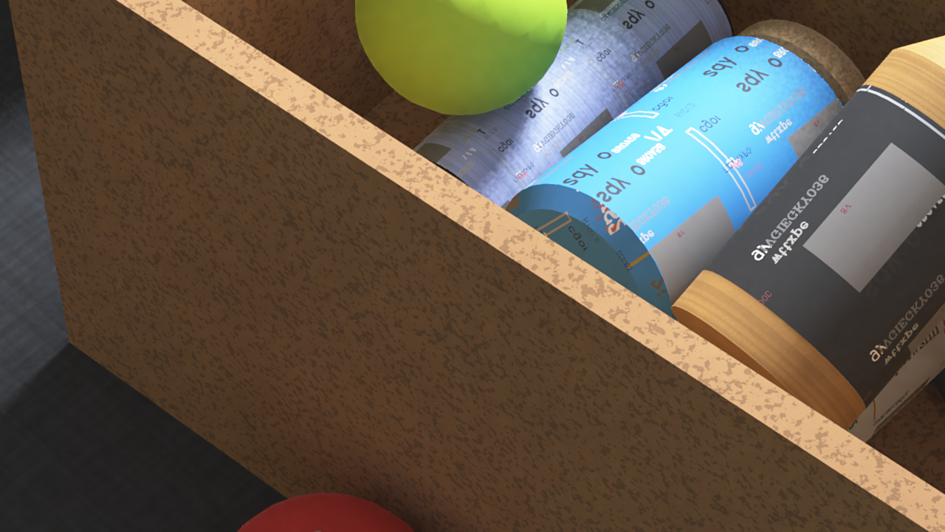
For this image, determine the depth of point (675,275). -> 113.6 centimeters
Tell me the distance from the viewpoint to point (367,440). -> 117.6 centimeters
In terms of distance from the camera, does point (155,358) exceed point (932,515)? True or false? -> True
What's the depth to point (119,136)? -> 115.8 centimeters
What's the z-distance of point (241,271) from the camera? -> 116.1 centimeters
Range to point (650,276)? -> 113.2 centimeters
